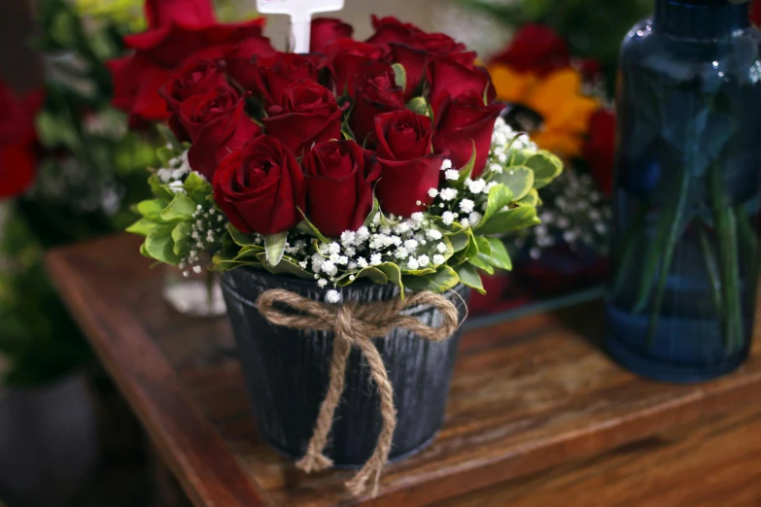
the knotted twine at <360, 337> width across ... 10.3 cm
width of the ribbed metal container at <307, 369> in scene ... 12.9 cm
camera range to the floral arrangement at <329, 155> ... 60.5 cm
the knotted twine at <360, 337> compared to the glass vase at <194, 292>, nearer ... the knotted twine
